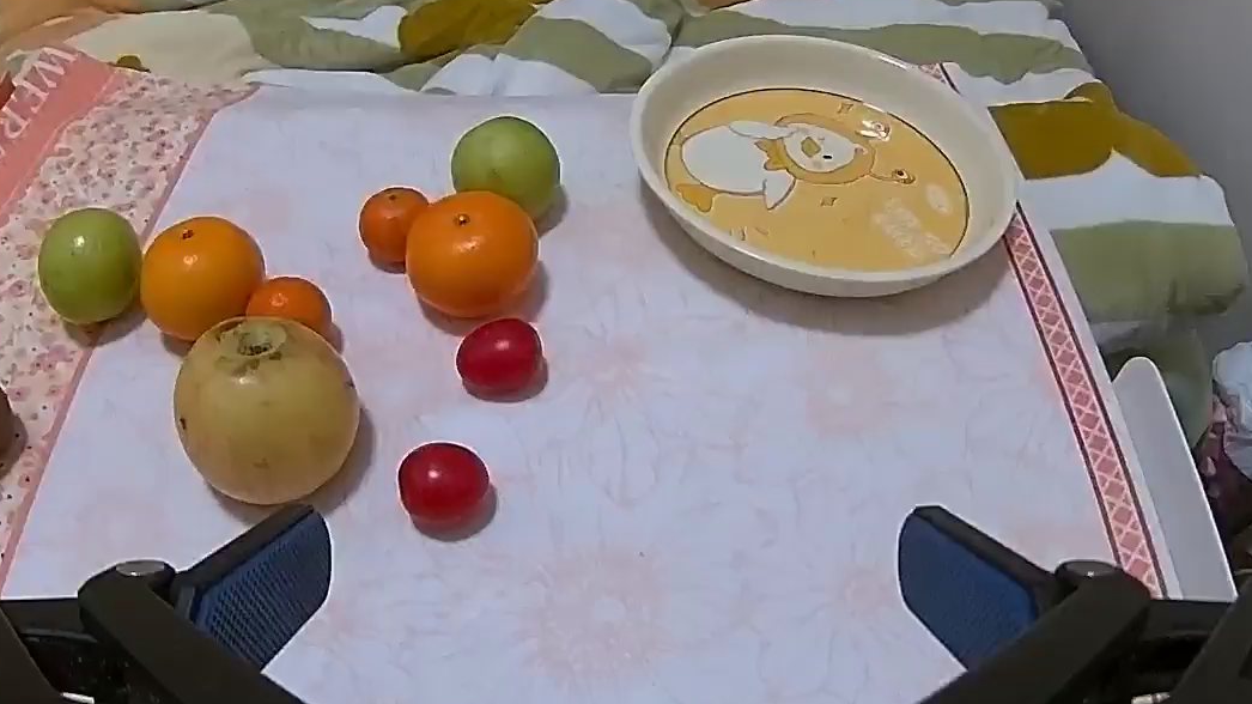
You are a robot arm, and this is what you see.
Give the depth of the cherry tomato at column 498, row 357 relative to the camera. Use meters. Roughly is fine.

I'd estimate 0.36 meters.

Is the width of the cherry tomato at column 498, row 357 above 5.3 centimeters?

no

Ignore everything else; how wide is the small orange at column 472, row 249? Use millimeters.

Looks like 57 millimeters.

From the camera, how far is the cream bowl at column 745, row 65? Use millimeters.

It's roughly 503 millimeters from the lens.

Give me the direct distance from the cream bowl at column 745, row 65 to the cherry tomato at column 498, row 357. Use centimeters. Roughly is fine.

I'd say 25 centimeters.

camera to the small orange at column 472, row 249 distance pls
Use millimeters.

Roughly 373 millimeters from the viewpoint.

